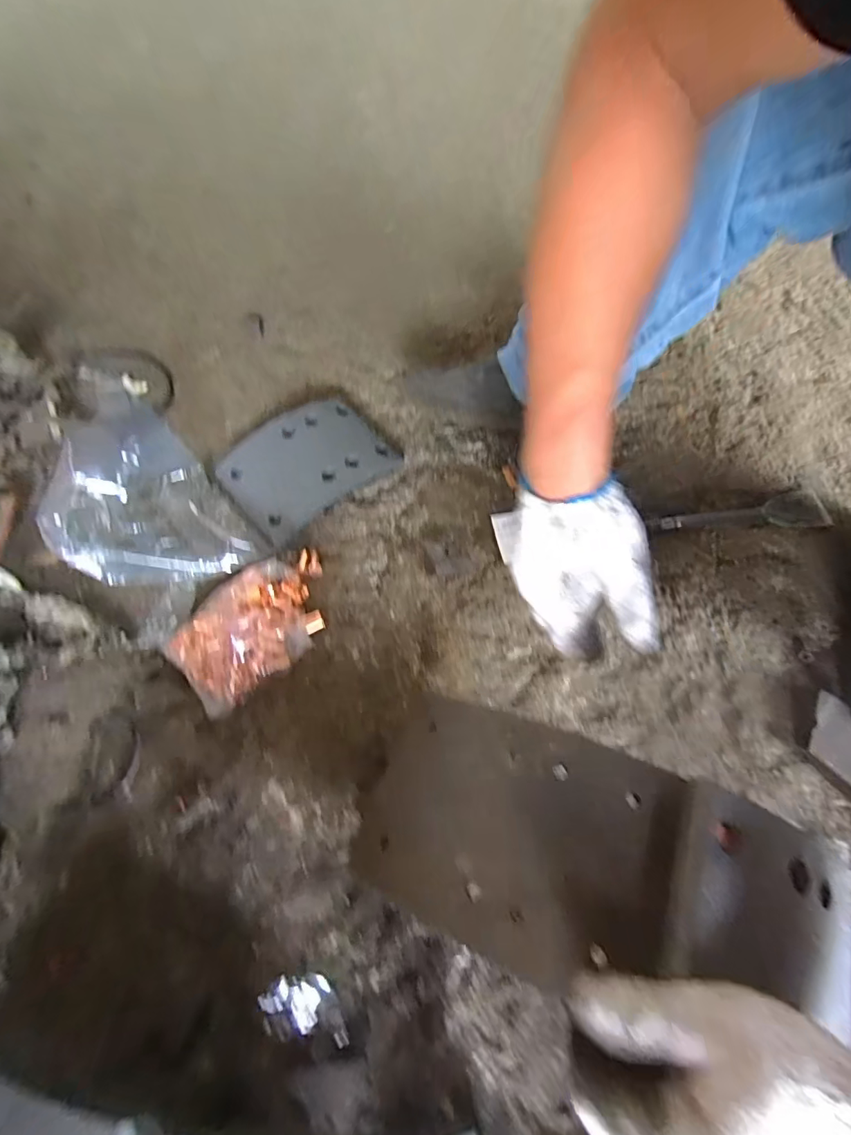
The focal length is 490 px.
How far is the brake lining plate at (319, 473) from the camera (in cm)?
56.7
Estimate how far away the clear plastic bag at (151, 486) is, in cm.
51.4
